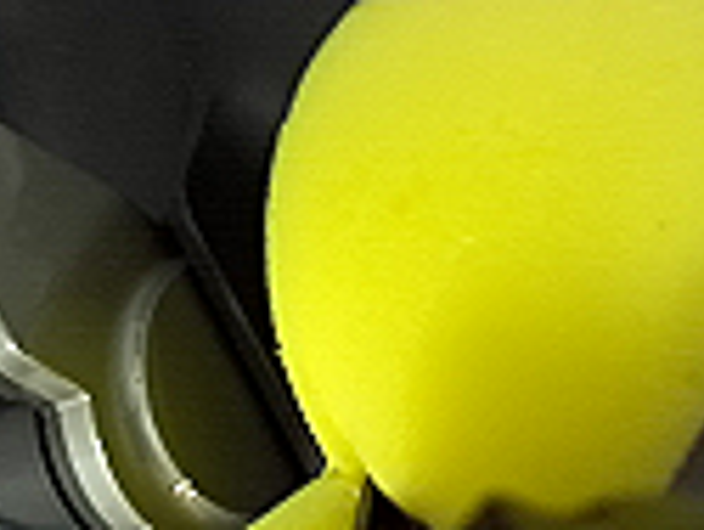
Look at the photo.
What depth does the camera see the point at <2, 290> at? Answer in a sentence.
The z-distance from the camera to the point at <2, 290> is 142mm.
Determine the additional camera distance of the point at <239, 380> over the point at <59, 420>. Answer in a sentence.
Compared with the point at <59, 420>, the point at <239, 380> is farther from the lens by 33mm.
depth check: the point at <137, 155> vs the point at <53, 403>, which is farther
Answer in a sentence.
Of the point at <137, 155> and the point at <53, 403>, the one farther from the camera is the point at <137, 155>.
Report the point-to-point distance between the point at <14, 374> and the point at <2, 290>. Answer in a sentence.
The point at <14, 374> and the point at <2, 290> sit about 26mm from each other.
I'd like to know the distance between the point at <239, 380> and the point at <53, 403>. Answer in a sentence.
The straight-line distance between the point at <239, 380> and the point at <53, 403> is 62mm.
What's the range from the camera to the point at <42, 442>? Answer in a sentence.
The range from the camera to the point at <42, 442> is 161mm.
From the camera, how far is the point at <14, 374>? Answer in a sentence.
The photo places the point at <14, 374> at a depth of 144mm.
